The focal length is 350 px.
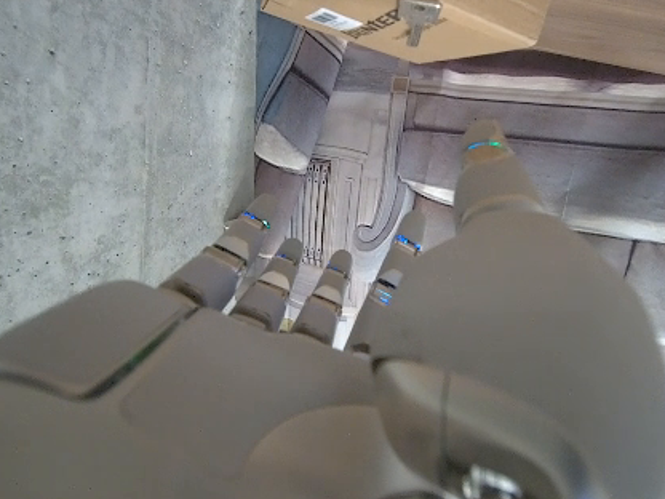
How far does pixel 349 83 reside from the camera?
571 millimetres

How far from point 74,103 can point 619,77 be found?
689mm

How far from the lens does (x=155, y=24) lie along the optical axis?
0.46m

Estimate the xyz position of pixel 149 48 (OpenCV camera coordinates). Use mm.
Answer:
(-219, -225, 457)

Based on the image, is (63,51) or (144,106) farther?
(144,106)

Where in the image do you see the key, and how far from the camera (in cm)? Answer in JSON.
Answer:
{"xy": [419, 16], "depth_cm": 19.6}

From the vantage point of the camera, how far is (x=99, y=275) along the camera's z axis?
0.48 m

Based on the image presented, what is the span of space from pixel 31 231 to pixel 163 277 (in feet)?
0.72

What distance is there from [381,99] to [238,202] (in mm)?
348

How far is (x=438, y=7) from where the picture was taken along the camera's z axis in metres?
0.18

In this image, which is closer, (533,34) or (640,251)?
(533,34)

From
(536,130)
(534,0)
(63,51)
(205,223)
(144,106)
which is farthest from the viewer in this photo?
(205,223)

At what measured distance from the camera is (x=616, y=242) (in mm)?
503

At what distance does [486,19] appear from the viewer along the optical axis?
0.19 m

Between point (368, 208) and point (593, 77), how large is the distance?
1.258 feet

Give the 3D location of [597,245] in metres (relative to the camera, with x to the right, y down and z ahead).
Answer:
(0.411, -0.006, 0.513)

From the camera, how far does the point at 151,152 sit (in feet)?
1.66

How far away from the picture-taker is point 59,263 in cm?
42.7
